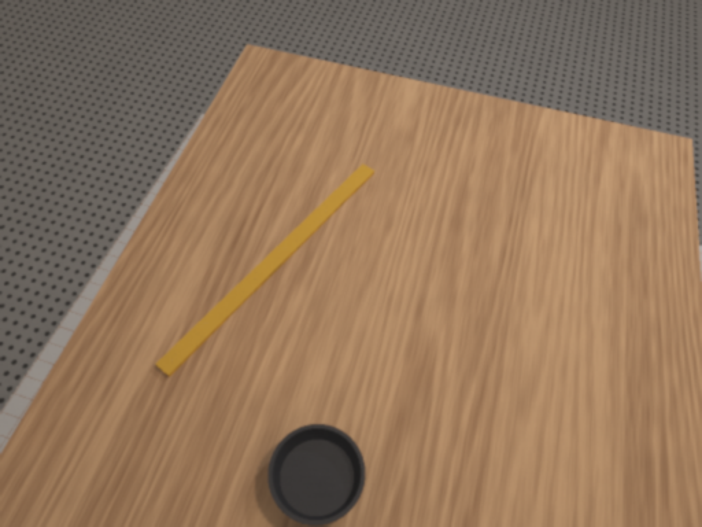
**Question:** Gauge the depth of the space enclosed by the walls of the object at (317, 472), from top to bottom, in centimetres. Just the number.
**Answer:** 1

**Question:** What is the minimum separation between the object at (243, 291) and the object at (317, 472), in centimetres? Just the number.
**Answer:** 9

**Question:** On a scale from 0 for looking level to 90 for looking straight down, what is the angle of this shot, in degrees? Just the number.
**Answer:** 57

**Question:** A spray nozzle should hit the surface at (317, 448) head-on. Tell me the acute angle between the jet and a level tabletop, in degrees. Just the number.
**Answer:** 90

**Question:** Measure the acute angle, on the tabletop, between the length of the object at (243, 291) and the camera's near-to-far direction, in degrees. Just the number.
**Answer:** 34

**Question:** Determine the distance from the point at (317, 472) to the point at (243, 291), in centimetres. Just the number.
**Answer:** 13

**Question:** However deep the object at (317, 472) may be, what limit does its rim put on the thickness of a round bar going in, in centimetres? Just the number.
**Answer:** 5

